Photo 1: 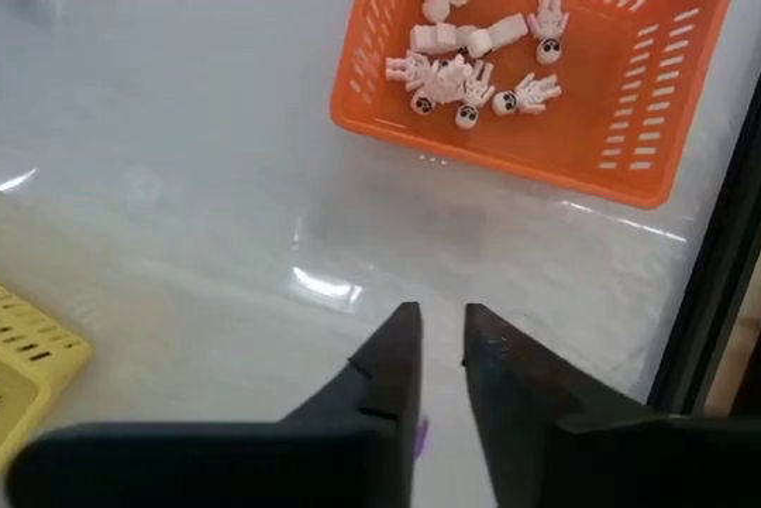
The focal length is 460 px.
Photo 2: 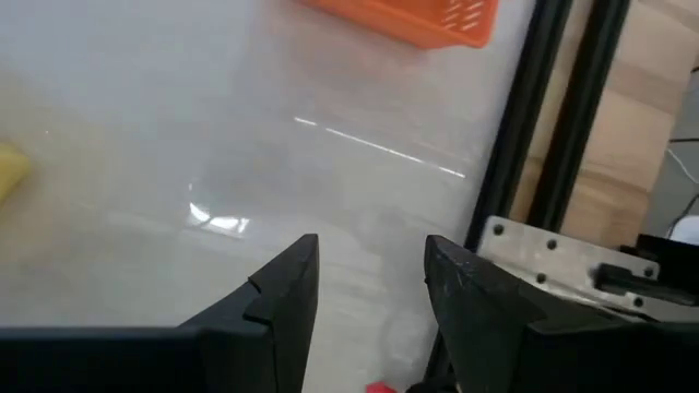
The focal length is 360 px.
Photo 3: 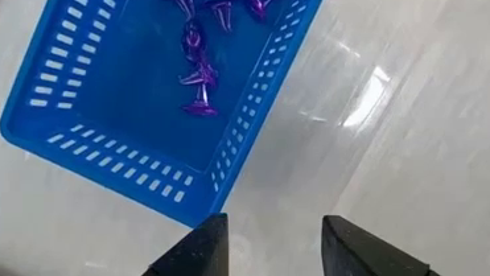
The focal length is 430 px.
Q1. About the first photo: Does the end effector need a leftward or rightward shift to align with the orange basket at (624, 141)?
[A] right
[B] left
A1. A

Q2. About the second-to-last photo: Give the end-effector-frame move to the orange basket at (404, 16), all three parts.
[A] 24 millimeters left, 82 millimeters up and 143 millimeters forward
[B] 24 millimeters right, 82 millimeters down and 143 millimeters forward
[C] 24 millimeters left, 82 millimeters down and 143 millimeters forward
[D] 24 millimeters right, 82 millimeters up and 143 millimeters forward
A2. D

